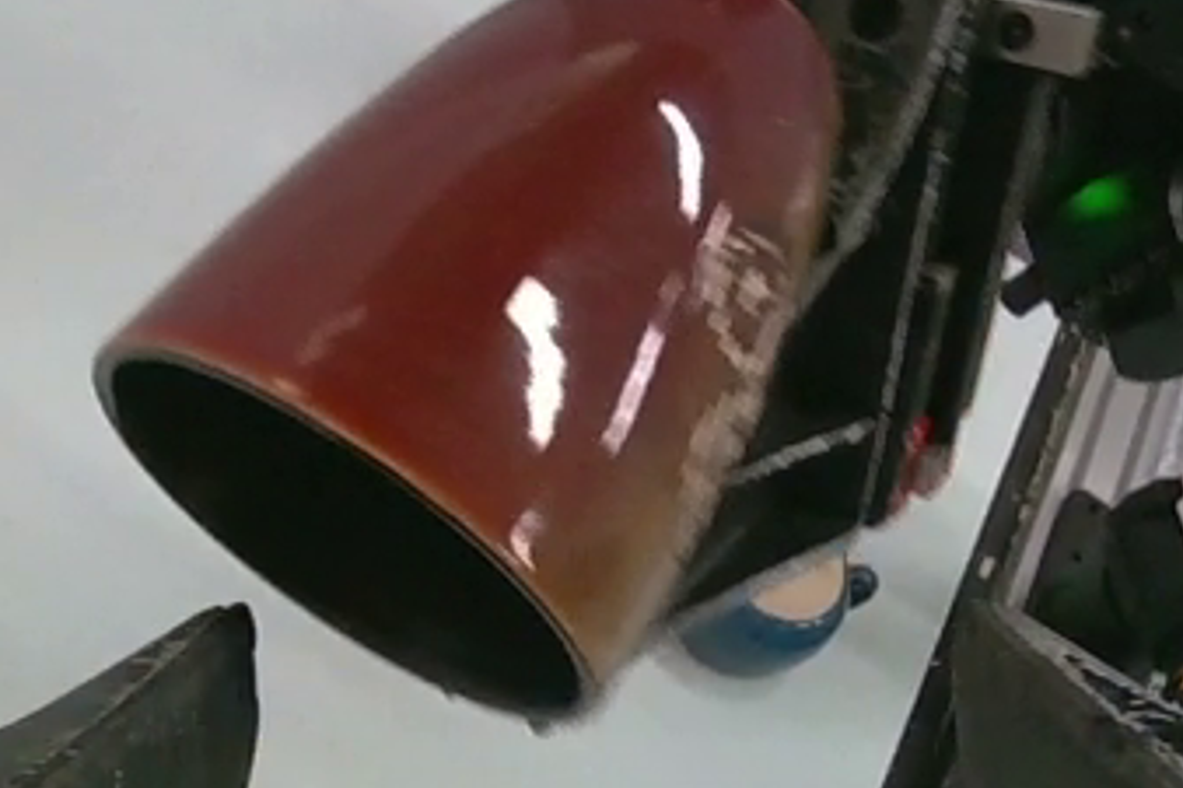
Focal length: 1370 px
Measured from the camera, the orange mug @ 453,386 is 136 mm away.
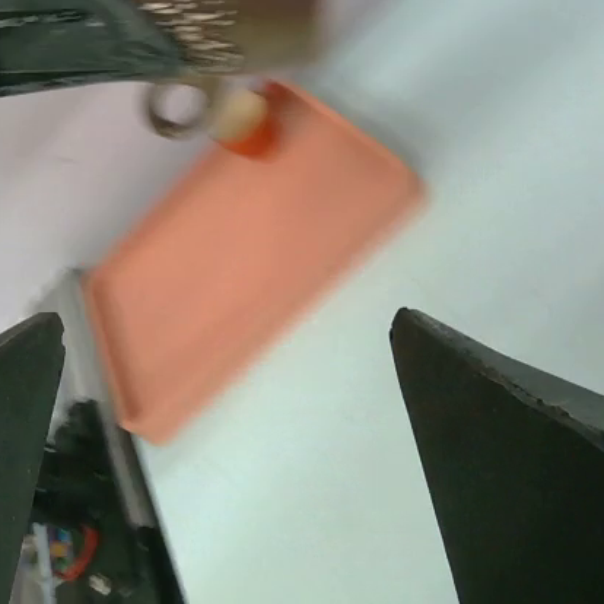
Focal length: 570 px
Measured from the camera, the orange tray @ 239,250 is 564 mm away.
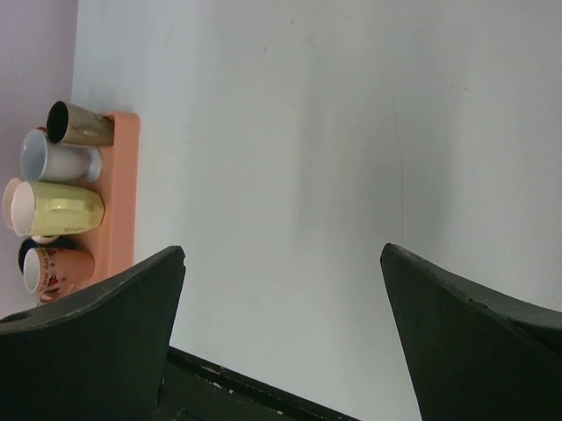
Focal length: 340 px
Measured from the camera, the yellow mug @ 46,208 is 496 mm away.
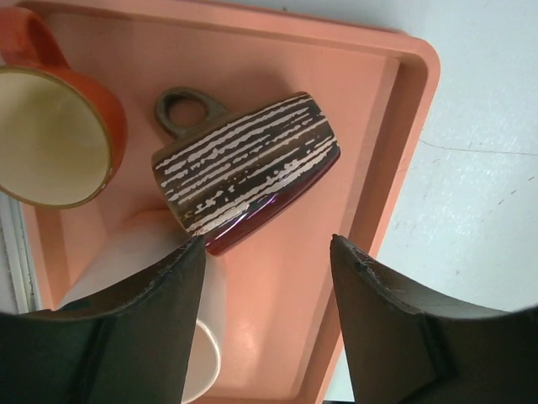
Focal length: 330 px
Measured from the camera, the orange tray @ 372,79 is 195 mm away.
